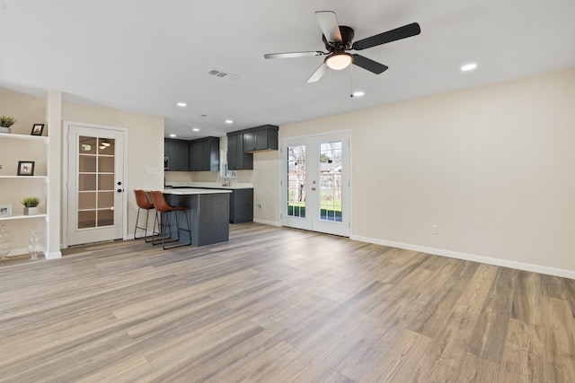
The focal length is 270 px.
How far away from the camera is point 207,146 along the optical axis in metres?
8.08

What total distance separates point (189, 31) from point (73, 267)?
325 cm

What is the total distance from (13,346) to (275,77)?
3438mm

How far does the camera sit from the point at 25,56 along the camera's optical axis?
2.82 m

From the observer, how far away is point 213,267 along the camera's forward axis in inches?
137

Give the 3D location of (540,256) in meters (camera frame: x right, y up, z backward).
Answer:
(3.17, -0.82, -3.36)

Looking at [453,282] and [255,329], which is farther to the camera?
[453,282]

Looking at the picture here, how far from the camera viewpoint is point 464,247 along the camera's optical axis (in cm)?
392

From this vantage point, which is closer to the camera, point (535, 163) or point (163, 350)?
point (163, 350)

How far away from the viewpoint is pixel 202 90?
390 centimetres

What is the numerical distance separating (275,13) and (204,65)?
4.17 ft

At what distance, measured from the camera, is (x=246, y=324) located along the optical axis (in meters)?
2.15

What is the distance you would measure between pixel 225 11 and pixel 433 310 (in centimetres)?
307

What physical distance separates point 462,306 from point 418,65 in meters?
2.58

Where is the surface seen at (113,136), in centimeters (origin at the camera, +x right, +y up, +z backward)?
(-319, 101, -493)

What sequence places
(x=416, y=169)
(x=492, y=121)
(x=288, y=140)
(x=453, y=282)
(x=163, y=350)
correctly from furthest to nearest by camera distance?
1. (x=288, y=140)
2. (x=416, y=169)
3. (x=492, y=121)
4. (x=453, y=282)
5. (x=163, y=350)

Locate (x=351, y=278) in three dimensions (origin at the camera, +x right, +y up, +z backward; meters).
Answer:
(0.75, -1.02, -3.14)

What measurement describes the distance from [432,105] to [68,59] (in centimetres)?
479

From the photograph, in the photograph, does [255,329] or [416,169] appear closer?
[255,329]

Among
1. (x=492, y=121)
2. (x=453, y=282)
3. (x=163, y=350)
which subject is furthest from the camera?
(x=492, y=121)

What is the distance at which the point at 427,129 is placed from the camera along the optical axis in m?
4.22

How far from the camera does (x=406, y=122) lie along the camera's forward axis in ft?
14.5

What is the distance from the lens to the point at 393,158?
460 centimetres
